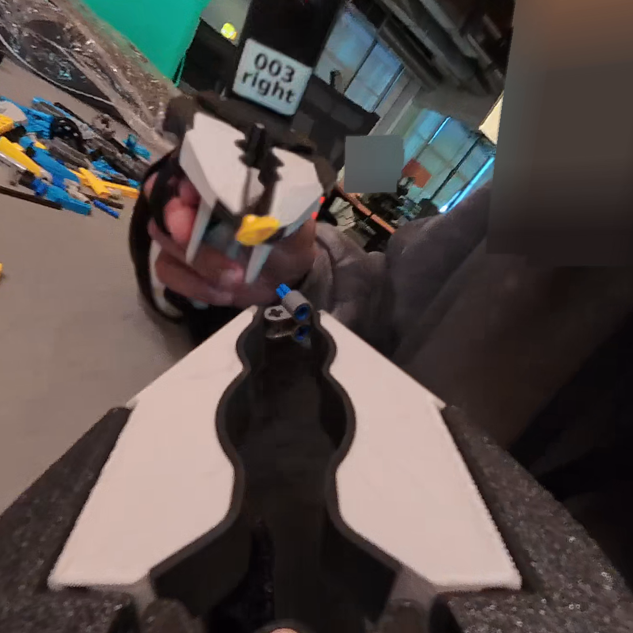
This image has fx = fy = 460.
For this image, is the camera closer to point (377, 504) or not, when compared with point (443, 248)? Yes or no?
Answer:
yes
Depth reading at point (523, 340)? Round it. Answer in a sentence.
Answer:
The camera depth at point (523, 340) is 26 centimetres.
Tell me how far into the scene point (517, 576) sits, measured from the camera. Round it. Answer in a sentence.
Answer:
Relative to the camera, point (517, 576) sits at a depth of 6 centimetres.
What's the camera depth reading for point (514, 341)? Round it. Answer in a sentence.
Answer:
The image puts point (514, 341) at a depth of 27 centimetres.
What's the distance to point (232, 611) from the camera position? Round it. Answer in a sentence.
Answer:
The depth of point (232, 611) is 17 centimetres.
